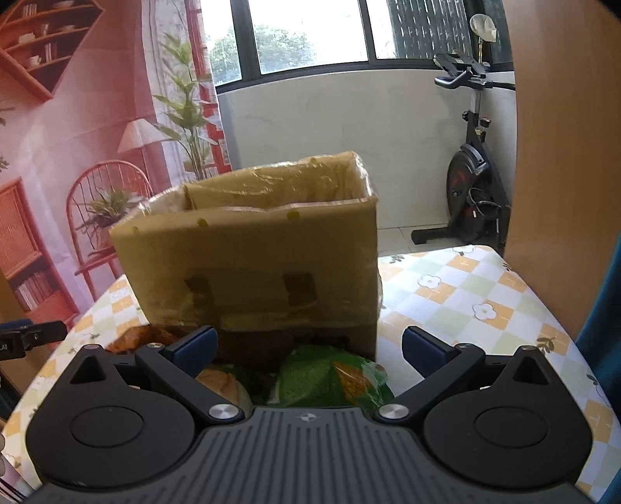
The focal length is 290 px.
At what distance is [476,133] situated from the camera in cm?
109.5

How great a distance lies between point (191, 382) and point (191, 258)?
23.3 cm

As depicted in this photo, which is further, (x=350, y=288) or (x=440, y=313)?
(x=440, y=313)

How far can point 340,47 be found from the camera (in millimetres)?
1427

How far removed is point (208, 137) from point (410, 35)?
4.556 feet

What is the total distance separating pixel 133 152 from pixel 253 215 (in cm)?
108.0

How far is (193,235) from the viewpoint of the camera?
26.5cm

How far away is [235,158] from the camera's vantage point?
5.431 ft

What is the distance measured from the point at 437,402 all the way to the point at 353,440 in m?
0.027

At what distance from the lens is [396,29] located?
1.333 meters

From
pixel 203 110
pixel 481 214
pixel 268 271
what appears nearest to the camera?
pixel 268 271

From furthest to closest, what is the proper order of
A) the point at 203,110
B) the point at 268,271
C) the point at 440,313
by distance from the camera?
the point at 203,110 > the point at 440,313 > the point at 268,271

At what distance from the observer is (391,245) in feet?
5.383

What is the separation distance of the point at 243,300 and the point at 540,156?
51.9 cm

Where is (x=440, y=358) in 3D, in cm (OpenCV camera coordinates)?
(4.5, 3.5, 8.7)

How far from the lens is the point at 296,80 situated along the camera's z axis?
141.3 centimetres

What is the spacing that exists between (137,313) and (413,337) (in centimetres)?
56.7

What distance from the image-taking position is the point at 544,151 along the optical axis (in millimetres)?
339

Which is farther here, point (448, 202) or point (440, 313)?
point (448, 202)

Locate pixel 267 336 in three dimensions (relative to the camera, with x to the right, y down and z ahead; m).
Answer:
(-0.046, 0.093, 0.317)

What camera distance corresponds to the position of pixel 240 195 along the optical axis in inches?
17.61

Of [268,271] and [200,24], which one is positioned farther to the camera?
[200,24]

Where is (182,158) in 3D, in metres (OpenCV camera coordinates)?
(-0.590, -0.452, 1.217)
